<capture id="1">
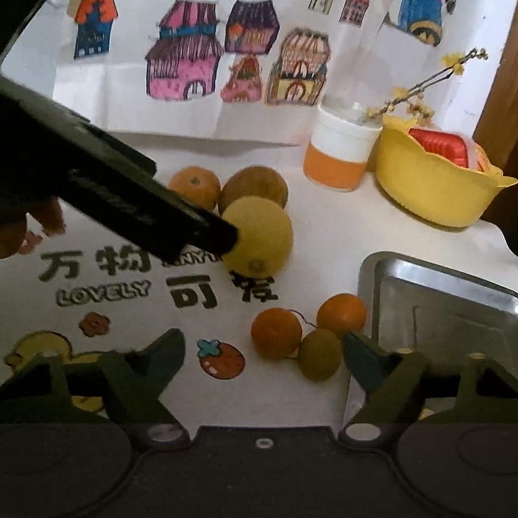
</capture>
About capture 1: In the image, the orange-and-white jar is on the right.
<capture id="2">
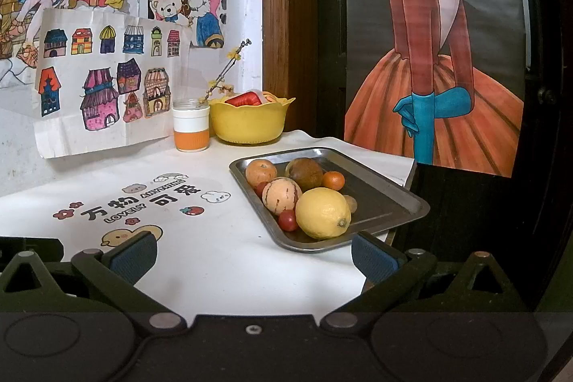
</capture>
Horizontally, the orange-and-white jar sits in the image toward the left.
